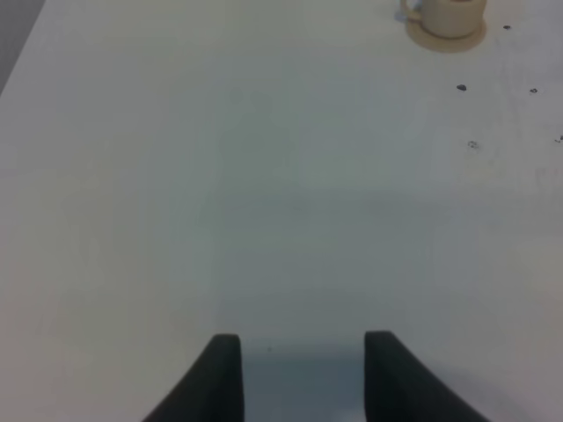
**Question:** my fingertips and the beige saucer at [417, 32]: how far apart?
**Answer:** 440 mm

